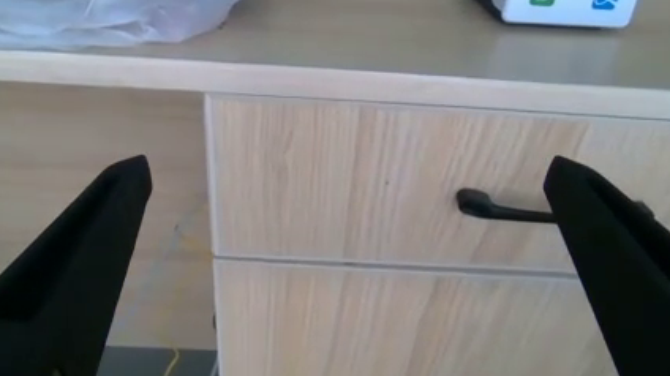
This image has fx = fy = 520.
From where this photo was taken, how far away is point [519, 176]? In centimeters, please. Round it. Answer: 29 centimeters
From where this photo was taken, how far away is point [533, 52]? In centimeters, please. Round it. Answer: 28 centimeters
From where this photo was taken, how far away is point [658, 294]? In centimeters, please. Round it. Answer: 9 centimeters
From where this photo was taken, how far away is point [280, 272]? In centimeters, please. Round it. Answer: 34 centimeters
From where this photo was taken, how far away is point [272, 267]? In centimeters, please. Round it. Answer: 34 centimeters
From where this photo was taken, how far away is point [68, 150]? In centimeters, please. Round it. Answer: 80 centimeters
